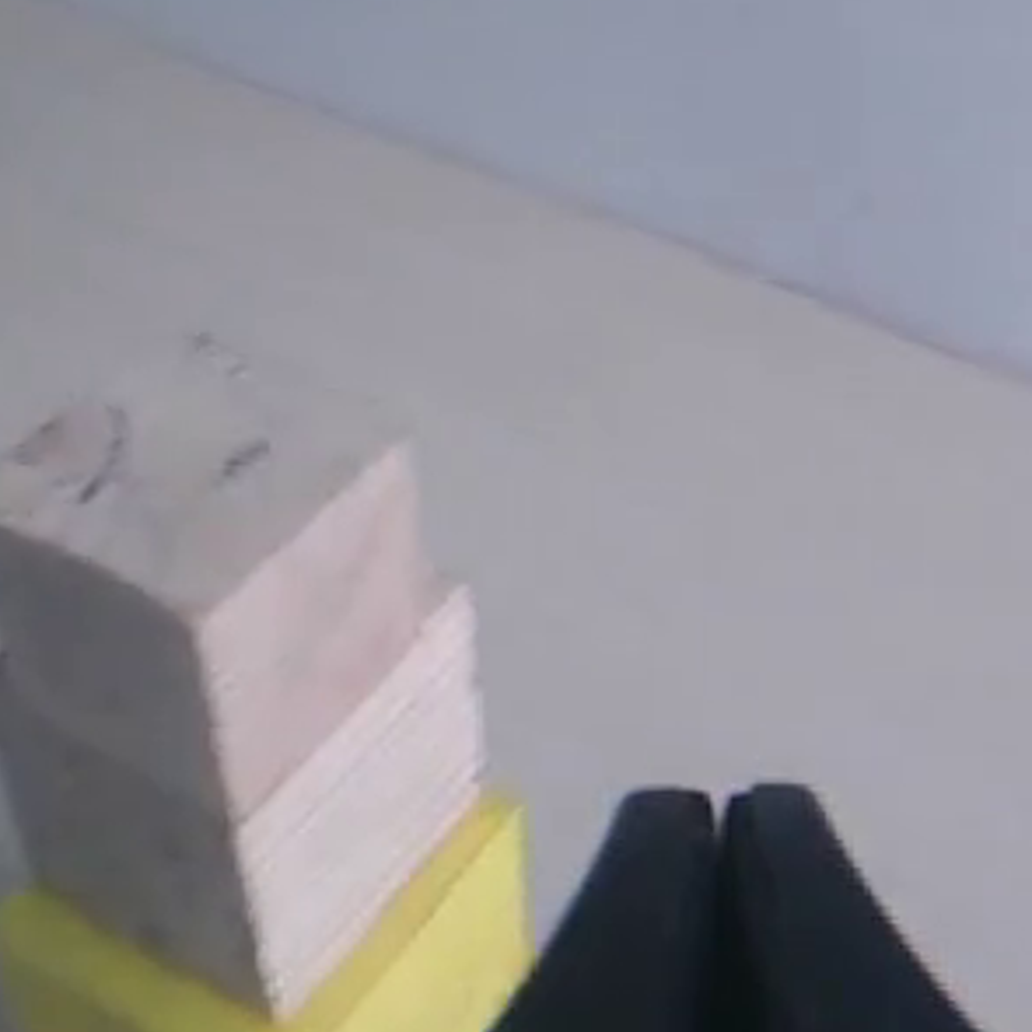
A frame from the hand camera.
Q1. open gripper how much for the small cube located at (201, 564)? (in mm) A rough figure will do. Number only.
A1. 56

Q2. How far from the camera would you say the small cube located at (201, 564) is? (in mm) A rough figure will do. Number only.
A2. 206

